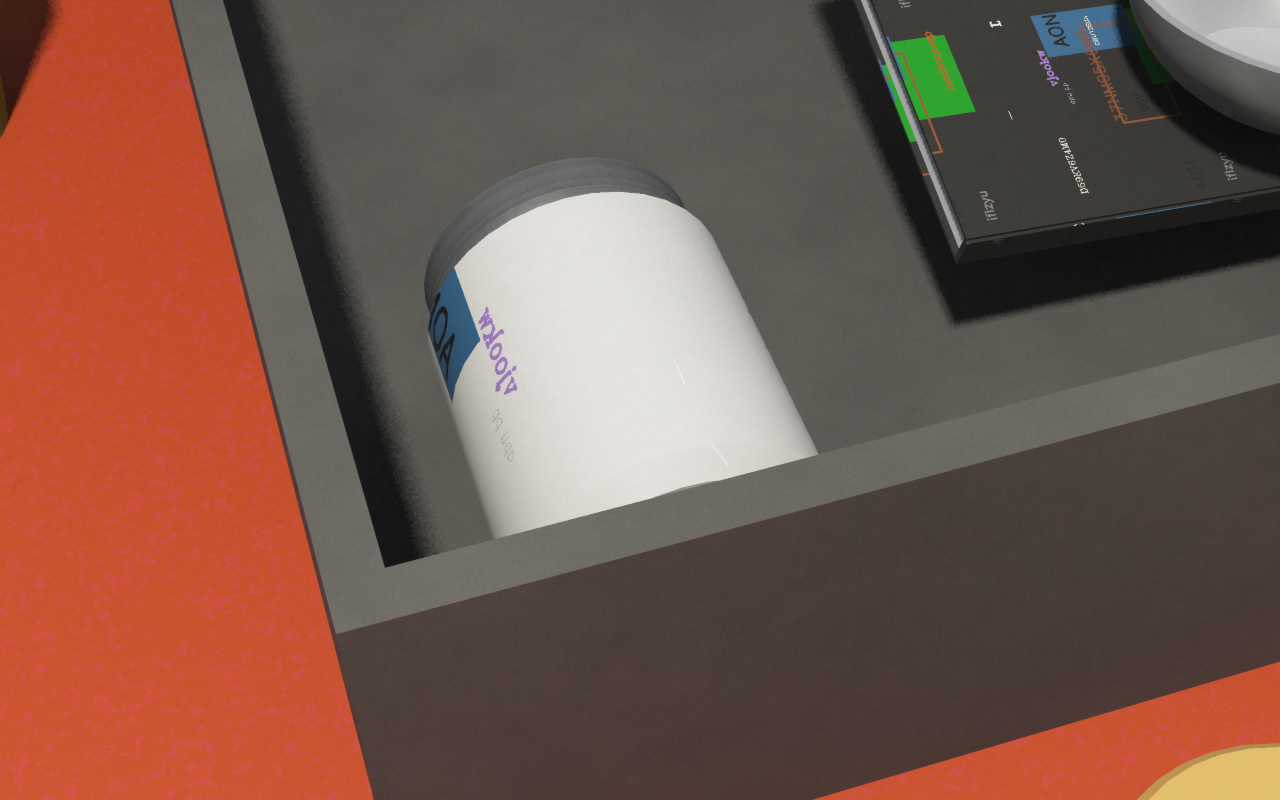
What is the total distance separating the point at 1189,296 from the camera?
59.1 centimetres

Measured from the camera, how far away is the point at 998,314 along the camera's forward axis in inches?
23.12

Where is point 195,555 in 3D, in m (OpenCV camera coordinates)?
(-0.121, 0.042, 0.538)

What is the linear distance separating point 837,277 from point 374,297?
0.461ft

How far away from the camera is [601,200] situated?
503mm

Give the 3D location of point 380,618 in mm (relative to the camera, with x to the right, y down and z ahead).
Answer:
(-50, 42, 378)

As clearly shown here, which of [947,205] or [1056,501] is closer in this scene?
[1056,501]

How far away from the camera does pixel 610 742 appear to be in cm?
43.6

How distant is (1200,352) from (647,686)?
9.25 inches

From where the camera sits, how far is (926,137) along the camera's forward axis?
535mm

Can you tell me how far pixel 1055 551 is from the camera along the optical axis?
17.12 inches

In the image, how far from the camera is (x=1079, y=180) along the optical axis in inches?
21.07

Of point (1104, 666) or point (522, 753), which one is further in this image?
point (1104, 666)

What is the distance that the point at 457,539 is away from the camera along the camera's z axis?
0.536m

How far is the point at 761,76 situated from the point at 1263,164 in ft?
0.592

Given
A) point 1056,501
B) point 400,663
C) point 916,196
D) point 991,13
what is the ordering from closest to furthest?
point 400,663 → point 1056,501 → point 991,13 → point 916,196

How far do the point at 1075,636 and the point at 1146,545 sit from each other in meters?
0.033
